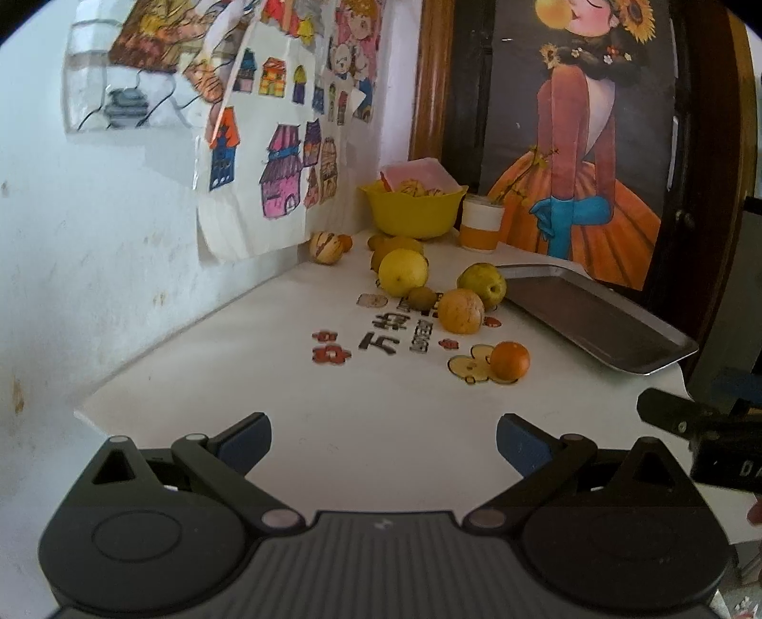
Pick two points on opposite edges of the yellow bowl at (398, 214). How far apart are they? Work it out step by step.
Real size ≈ 16.6 cm
Edge pixels: (371, 207), (456, 213)
Apparent size = √((456 - 371)² + (213 - 207)²) = 85 px
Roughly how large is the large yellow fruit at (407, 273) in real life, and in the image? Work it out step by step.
Real size ≈ 5.5 cm
Edge pixels: (378, 273), (427, 273)
Apparent size = 427 - 378 = 49 px
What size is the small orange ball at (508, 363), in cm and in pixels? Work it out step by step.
Real size ≈ 3.0 cm
Edge pixels: (506, 380), (512, 342)
Apparent size = √((512 - 506)² + (380 - 342)²) = 38 px
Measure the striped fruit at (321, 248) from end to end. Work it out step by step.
Real size ≈ 4.7 cm
Edge pixels: (309, 248), (343, 248)
Apparent size = 343 - 309 = 34 px
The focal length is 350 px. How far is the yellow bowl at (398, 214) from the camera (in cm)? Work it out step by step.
Depth = focal length · real size / apparent size = 350 · 16.6 / 85 = 68.4 cm
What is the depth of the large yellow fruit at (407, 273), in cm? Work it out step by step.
Depth = focal length · real size / apparent size = 350 · 5.5 / 49 = 39.3 cm
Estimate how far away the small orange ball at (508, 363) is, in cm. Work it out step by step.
Depth = focal length · real size / apparent size = 350 · 3.0 / 38 = 27.6 cm
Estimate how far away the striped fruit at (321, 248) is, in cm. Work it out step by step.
Depth = focal length · real size / apparent size = 350 · 4.7 / 34 = 48.4 cm
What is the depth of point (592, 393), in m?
0.255
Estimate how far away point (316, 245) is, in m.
0.468
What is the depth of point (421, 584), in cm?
4.2
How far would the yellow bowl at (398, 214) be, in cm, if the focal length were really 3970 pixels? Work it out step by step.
Depth = focal length · real size / apparent size = 3970 · 16.6 / 85 = 775.3 cm
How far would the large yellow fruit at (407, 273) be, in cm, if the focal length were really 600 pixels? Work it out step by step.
Depth = focal length · real size / apparent size = 600 · 5.5 / 49 = 67.3 cm
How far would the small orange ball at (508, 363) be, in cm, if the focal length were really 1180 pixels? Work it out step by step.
Depth = focal length · real size / apparent size = 1180 · 3.0 / 38 = 93.2 cm
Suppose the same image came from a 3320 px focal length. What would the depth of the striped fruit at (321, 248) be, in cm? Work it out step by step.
Depth = focal length · real size / apparent size = 3320 · 4.7 / 34 = 458.9 cm
